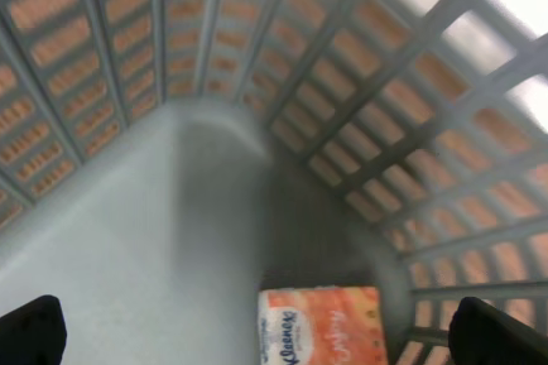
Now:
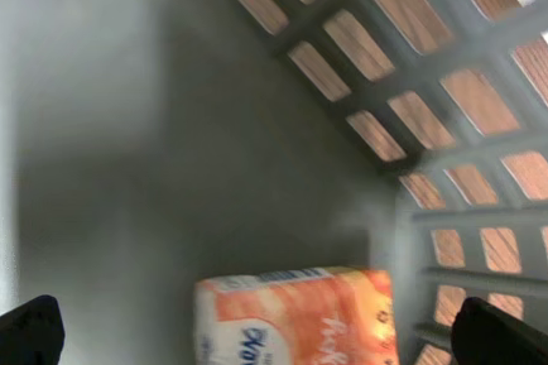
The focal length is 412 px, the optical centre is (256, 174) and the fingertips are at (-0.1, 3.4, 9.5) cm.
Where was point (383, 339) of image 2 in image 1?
[372, 327]
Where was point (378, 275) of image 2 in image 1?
[368, 289]
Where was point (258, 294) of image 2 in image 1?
[292, 294]
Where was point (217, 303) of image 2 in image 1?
[269, 298]
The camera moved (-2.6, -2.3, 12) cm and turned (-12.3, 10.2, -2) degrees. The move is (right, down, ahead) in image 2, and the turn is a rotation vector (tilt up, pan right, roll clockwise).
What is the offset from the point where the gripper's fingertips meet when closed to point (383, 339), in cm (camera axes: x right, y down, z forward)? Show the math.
In image 1: (372, 327)
Lens distortion: small
Corrected for the turn = (372, 327) rotated by (12.3, -10.2, 2) degrees = (288, 231)
Parallax in y = 231 - 339 = -108 px
Pixels from centre = 231 - 174 = 57 px
Depth = (focal length · move down - pixels from centre · move ahead) / parallax = (412 · (-2.3) - 57 · 12) / (-108) = (-947.6 - 684) / (-108) = -1631.6 / (-108) = 15.1 cm
Right of the camera = (x - centre x) · depth / focal length = (383 - 256) · 15.1 / 412 = 4.7 cm
Down from the camera = (y - centre y) · depth / focal length = (339 - 174) · 15.1 / 412 = 6.0 cm
From the fingertips = (right, down, depth) - fingertips = (4.7, 6.0, 15.1) - (-0.1, 3.4, 9.5) = (4.8, 2.6, 5.6) cm
Between the fingers? no
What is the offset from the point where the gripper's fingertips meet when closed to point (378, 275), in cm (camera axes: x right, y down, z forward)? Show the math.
In image 1: (368, 289)
Lens distortion: small
Corrected for the turn = (368, 289) rotated by (12.3, -10.2, 2) degrees = (287, 198)
Parallax in x = 287 - 378 = -91 px
Pixels from centre = 287 - 256 = 31 px
Depth = (focal length · move right - pixels from centre · move ahead) / parallax = (412 · (-2.6) - 31 · 12) / (-91) = (-1071.2 - 372) / (-91) = -1443.2 / (-91) = 15.9 cm
Right of the camera = (x - centre x) · depth / focal length = (378 - 256) · 15.9 / 412 = 4.7 cm
Down from the camera = (y - centre y) · depth / focal length = (275 - 174) · 15.9 / 412 = 3.9 cm
From the fingertips = (right, down, depth) - fingertips = (4.7, 3.9, 15.9) - (-0.1, 3.4, 9.5) = (4.8, 0.5, 6.4) cm
Between the fingers? no
